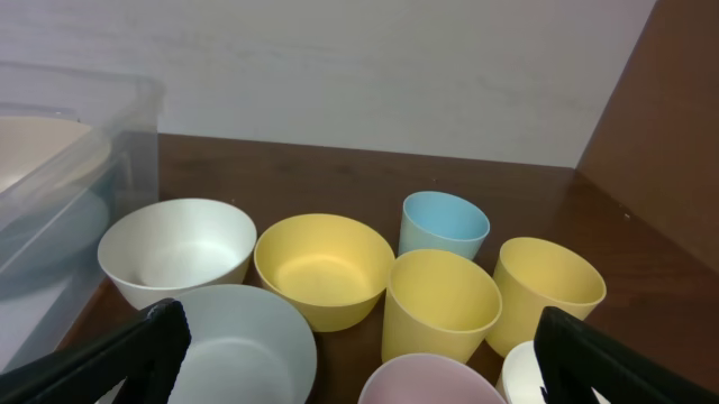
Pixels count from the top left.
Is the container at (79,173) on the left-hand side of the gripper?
yes

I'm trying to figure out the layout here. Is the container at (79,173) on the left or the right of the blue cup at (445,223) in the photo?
left

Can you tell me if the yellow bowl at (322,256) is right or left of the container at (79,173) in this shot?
right

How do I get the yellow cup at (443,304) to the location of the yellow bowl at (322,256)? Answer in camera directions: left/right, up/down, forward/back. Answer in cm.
10.1 to the left, 2.5 up, 8.3 forward

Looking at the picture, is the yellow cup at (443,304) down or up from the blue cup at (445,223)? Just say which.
down

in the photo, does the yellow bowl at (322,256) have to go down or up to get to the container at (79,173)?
up

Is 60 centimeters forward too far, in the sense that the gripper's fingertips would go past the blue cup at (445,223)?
yes

